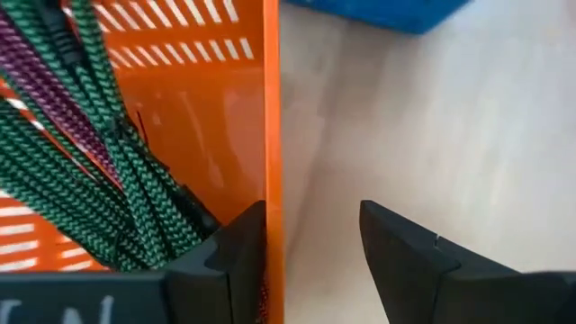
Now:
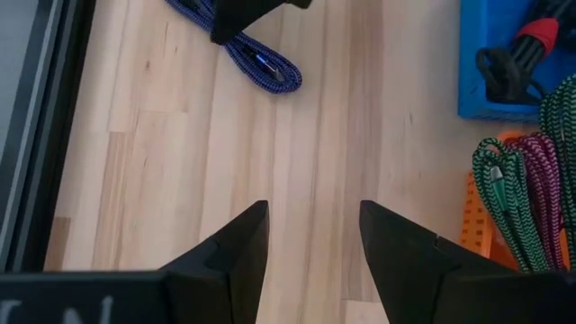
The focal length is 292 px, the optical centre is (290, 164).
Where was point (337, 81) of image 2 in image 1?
out of view
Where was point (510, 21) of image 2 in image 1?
out of view
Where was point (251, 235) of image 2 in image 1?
on the gripper
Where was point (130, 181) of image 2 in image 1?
out of view
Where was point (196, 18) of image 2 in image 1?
out of view
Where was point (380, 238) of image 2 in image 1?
on the gripper
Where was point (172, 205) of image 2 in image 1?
out of view
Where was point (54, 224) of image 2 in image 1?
out of view
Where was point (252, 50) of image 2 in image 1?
out of view
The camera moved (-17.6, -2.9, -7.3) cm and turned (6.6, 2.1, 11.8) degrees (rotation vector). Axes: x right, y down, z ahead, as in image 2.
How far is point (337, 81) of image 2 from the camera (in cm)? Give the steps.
Same point in image 1: out of view, so can't triangulate
Depth by eye ≈ 24.8 cm
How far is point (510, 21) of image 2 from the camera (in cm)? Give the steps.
Same point in image 1: out of view, so can't triangulate
Depth by eye ≈ 24.1 cm
